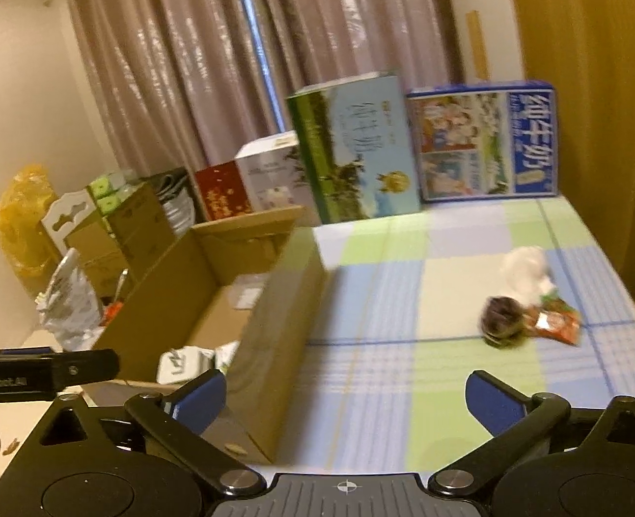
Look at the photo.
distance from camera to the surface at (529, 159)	598 mm
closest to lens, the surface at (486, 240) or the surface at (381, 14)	the surface at (486, 240)
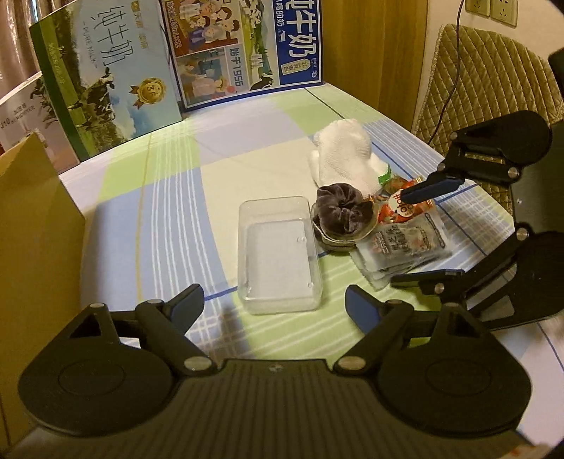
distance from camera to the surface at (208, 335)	172 mm
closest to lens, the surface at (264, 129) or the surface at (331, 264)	the surface at (331, 264)
